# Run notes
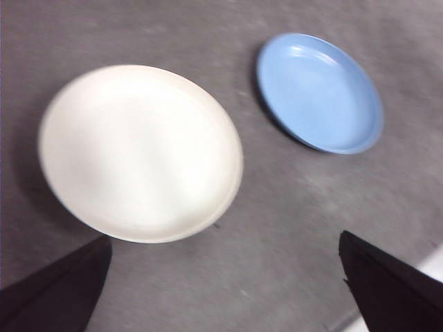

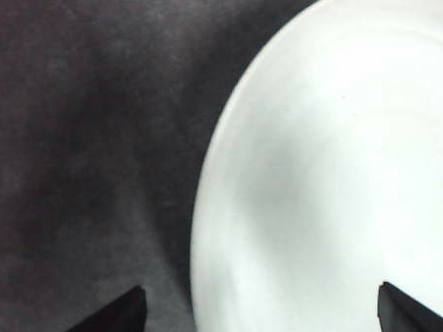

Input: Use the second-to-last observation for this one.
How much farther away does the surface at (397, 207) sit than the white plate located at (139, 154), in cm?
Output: Approximately 10.9 cm.
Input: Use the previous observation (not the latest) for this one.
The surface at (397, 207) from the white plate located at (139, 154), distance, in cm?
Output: Approximately 36.3 cm.
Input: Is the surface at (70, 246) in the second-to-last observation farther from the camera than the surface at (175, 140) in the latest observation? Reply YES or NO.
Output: YES.
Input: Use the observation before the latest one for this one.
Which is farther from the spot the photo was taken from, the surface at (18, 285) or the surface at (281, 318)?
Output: The surface at (281, 318).
